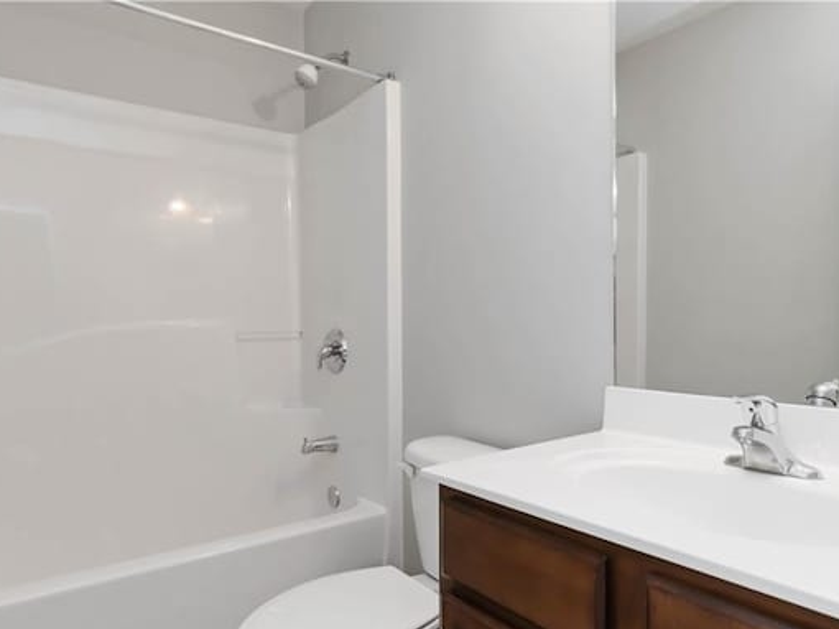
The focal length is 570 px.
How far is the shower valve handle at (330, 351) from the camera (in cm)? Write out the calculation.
Opposite edges: (333, 329), (333, 373)
Actual span ≈ 17.3 cm
Span in the image = 373 - 329 = 44 px
Distance from the camera = focal length · actual span / span in the image = 570 · 17.3 / 44 = 224.1 cm
